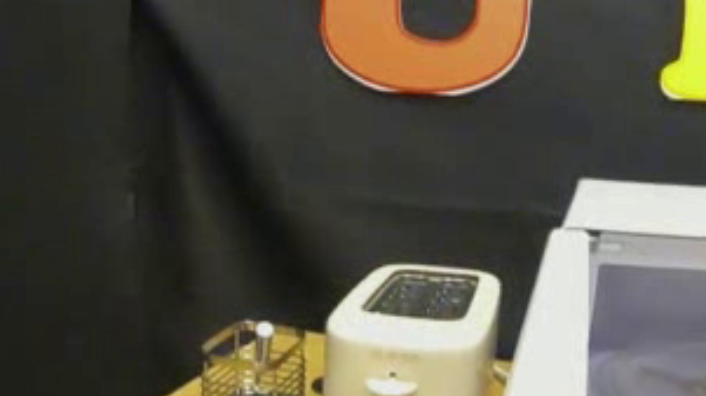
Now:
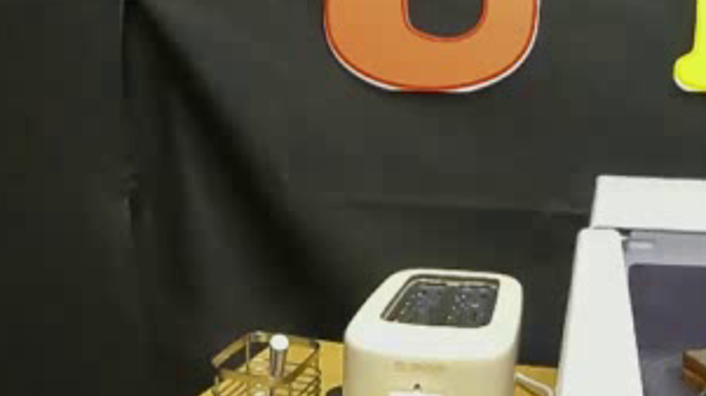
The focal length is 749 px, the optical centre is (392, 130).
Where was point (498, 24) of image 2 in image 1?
[489, 29]
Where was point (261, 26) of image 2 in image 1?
[260, 27]
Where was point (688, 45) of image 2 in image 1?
[675, 53]
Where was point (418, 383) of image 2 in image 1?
[393, 371]
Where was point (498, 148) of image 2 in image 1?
[486, 150]
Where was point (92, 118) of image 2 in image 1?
[94, 113]
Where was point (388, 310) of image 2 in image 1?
[369, 302]
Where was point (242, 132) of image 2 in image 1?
[239, 129]
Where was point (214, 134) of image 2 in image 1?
[212, 131]
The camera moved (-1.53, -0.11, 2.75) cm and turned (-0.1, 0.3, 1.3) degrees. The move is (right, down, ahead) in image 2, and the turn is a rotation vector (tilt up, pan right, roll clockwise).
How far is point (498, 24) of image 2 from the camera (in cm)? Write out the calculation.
Match in image 1: (489, 29)
Lens distortion: too large to triangulate
Estimated depth ≈ 93.2 cm
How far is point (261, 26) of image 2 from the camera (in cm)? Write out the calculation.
Match in image 1: (260, 27)
Lens distortion: too large to triangulate
Estimated depth ≈ 96.7 cm
